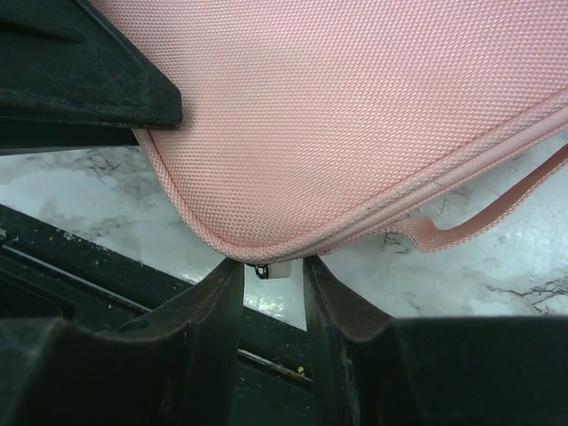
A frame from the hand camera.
The camera is separated from pixel (404, 175) by 109 millimetres.
In the comparison between pixel (180, 409) and pixel (95, 251), the closer to the camera is pixel (180, 409).
The actual distance between pixel (329, 193) and pixel (131, 240) is close to 170 millimetres.
